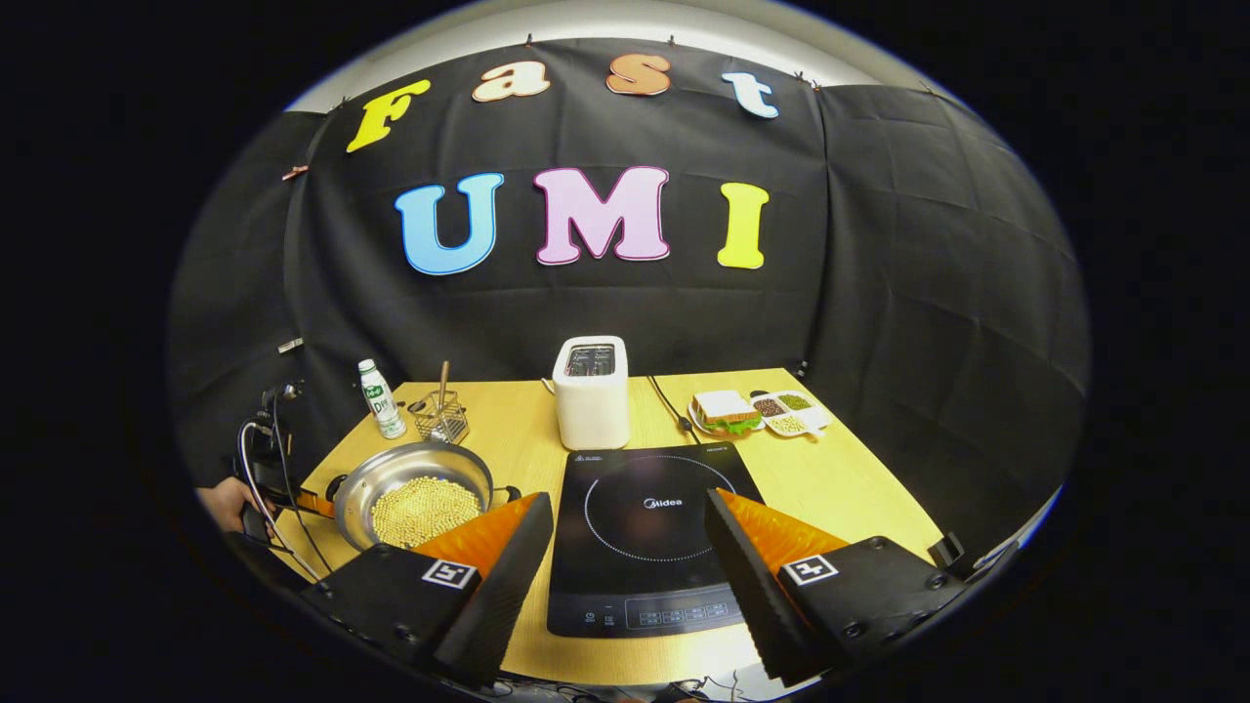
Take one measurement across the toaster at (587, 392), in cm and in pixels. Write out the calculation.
Physical size ≈ 12.1 cm
Edge pixels: (554, 394), (628, 391)
Size in pixels = sqrt((628 - 554)^2 + (394 - 391)^2) = 74 px
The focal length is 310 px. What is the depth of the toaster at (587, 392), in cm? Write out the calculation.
Depth = focal length * physical size / size in pixels = 310 * 12.1 / 74 = 50.7 cm
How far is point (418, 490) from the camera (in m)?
0.41
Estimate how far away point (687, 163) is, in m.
0.73
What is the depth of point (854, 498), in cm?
36.9
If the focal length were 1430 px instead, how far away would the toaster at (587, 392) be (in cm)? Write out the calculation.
Depth = focal length * physical size / size in pixels = 1430 * 12.1 / 74 = 233.8 cm
